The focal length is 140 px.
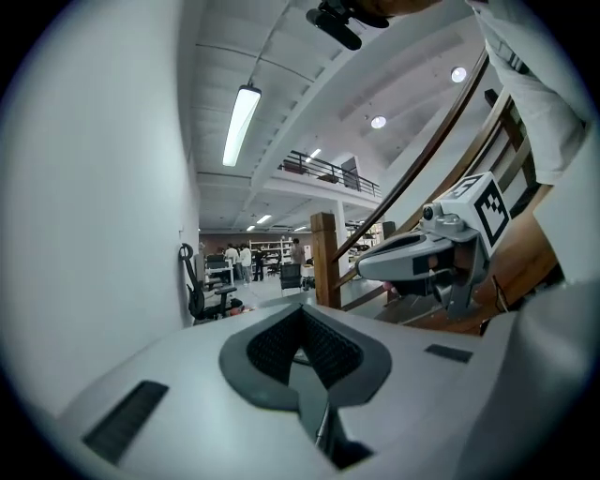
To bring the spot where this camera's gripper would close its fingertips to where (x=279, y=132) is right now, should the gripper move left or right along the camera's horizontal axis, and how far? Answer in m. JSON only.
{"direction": "left", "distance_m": 0.280}

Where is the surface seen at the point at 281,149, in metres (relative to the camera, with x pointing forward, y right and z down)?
(1.785, -0.260, -1.230)

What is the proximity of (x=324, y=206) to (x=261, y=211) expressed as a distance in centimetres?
229.2

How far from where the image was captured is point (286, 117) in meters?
1.437

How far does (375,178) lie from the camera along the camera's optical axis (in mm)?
6224

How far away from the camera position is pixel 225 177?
8.503 feet

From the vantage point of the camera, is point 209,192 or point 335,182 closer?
point 209,192

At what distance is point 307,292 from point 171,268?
112.20 inches

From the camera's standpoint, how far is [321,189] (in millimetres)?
3758

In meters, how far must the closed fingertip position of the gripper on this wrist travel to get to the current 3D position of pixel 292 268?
3.329

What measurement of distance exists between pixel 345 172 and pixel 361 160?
1766 mm

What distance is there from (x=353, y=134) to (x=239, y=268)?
282.77 inches

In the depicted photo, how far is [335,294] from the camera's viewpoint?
110.1 cm

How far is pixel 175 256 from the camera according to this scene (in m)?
1.185

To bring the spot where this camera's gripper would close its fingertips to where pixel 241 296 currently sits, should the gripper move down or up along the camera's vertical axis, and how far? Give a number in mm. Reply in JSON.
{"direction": "down", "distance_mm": 1569}

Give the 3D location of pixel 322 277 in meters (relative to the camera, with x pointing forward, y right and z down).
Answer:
(1.119, 0.183, 0.323)

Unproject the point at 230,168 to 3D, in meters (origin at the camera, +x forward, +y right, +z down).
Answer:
(2.375, -1.332, -1.315)

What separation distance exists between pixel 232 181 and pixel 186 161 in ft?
4.361

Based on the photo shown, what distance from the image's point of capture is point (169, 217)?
1.004m

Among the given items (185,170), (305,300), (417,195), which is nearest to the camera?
(185,170)

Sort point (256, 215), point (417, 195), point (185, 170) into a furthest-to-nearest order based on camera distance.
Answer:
point (256, 215)
point (417, 195)
point (185, 170)

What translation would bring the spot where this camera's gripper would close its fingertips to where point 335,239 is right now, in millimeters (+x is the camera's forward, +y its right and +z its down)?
(1046, 281, -36)

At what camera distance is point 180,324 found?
0.991 m

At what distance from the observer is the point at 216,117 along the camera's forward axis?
4.032ft

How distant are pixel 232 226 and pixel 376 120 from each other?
265.86 inches

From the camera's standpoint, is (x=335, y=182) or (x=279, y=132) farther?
(x=335, y=182)

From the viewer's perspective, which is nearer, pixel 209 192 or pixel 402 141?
pixel 209 192
